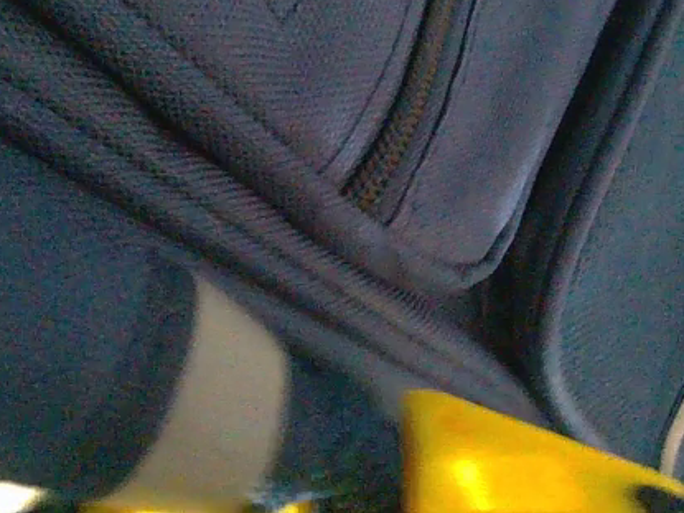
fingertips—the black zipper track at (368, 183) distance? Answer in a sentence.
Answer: Measured from the fingertips, the black zipper track at (368, 183) is 40 mm away.
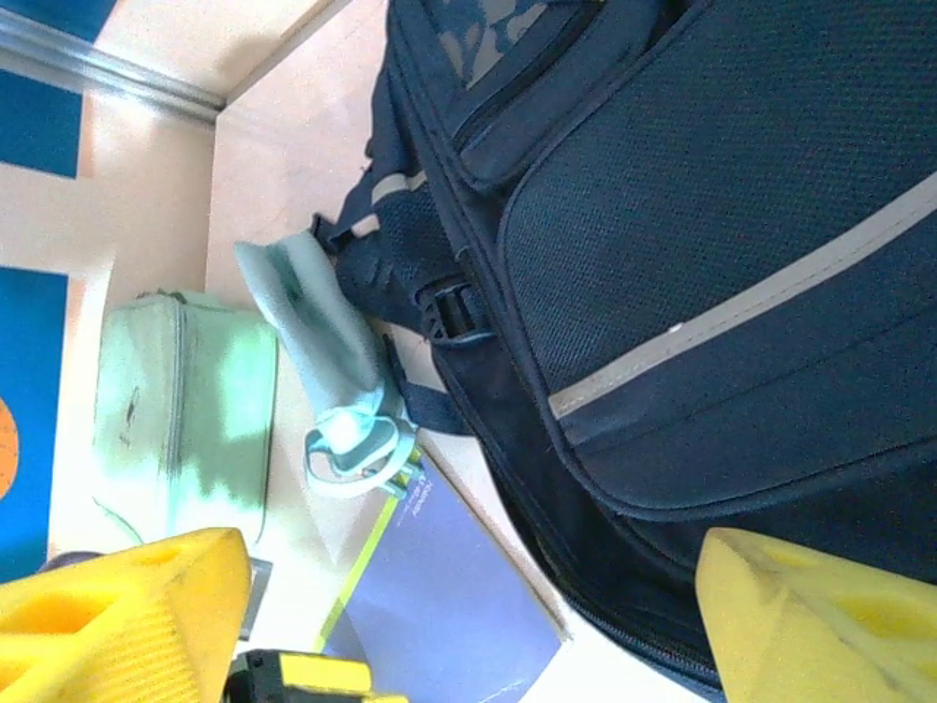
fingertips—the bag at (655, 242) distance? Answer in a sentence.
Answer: Measured from the fingertips, the bag at (655, 242) is 141 mm away.
